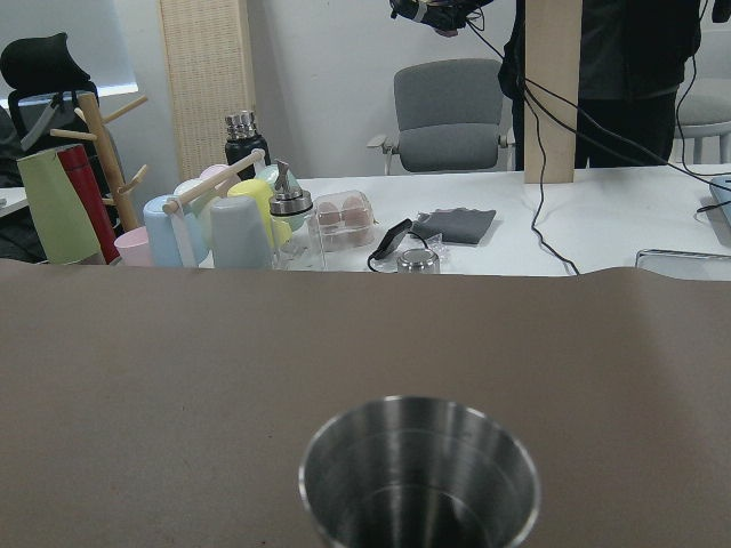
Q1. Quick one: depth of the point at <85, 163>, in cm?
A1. I'd estimate 79.3 centimeters.

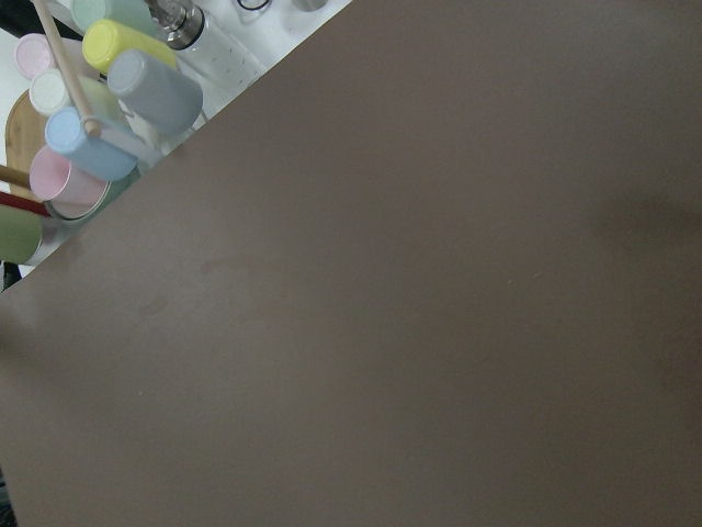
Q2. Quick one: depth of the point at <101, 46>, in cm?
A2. I'd estimate 56.1 centimeters.

